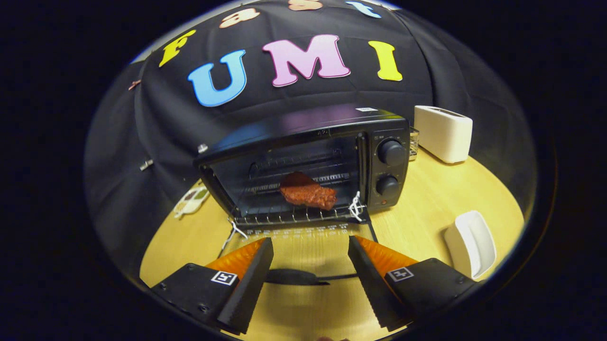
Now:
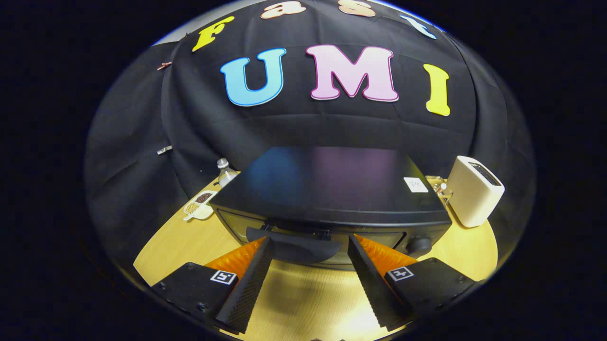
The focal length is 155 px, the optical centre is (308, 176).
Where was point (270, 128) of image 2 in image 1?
[240, 120]
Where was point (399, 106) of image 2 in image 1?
[353, 79]
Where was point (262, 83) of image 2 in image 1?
[227, 82]
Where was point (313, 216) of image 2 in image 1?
[282, 134]
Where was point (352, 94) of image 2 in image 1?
[308, 76]
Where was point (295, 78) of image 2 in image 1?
[256, 73]
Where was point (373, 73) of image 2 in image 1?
[324, 55]
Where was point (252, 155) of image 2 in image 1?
hidden
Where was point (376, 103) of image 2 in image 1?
[331, 80]
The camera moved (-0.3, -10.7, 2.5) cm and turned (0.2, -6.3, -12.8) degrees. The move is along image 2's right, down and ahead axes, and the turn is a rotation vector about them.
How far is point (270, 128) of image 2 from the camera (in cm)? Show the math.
In image 1: (240, 120)
Lens distortion: too large to triangulate
Depth ≈ 63.8 cm
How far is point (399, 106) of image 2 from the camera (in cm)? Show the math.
In image 1: (353, 79)
Lens distortion: too large to triangulate
Depth ≈ 49.9 cm
